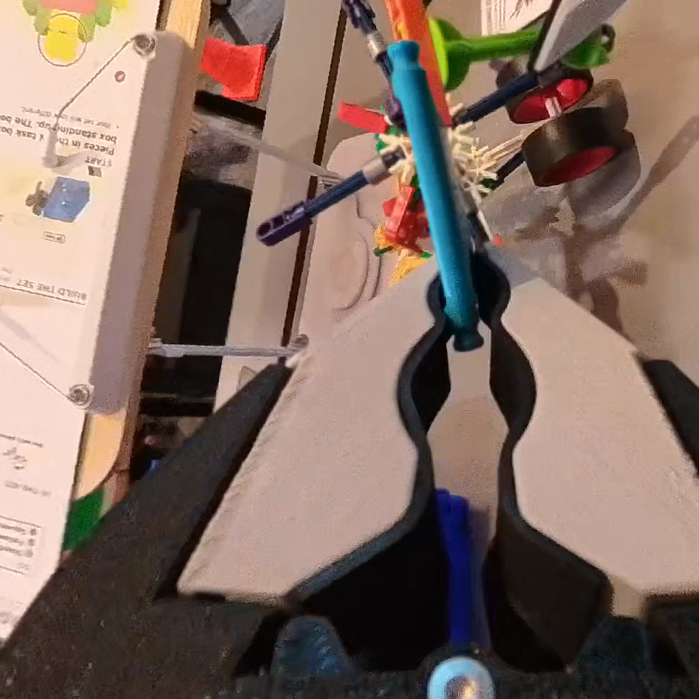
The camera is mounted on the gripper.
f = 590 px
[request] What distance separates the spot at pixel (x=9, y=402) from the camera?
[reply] 397 mm
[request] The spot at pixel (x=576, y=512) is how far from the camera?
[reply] 68 mm
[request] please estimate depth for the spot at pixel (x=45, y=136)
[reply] 378 mm
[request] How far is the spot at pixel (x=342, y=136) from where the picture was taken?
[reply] 526 mm
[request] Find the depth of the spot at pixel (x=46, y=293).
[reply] 385 mm
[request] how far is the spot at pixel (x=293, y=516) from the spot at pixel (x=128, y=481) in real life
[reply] 1982 mm
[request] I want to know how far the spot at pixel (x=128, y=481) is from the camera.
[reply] 1934 mm
